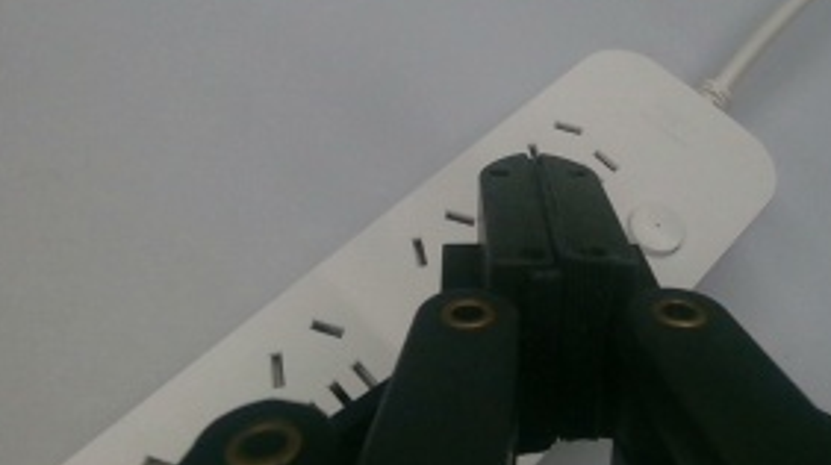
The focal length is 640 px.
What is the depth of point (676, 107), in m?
0.185
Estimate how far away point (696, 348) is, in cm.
6.5
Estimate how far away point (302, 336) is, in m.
0.145
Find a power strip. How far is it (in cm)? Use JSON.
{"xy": [620, 116], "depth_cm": 18.2}
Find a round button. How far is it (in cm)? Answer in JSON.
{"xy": [655, 225], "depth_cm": 16.4}
